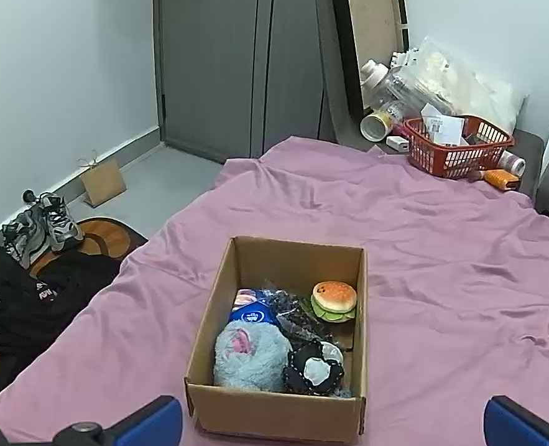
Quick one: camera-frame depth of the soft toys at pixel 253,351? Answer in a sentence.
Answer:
The depth of the soft toys at pixel 253,351 is 0.430 m.
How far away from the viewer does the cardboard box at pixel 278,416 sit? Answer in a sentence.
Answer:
The cardboard box at pixel 278,416 has a depth from the camera of 0.371 m.
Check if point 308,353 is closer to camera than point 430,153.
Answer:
yes
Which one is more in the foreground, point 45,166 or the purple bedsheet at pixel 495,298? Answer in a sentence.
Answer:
Checking point 45,166 against the purple bedsheet at pixel 495,298, the one with less depth is the purple bedsheet at pixel 495,298.
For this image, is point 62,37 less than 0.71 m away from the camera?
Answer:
no
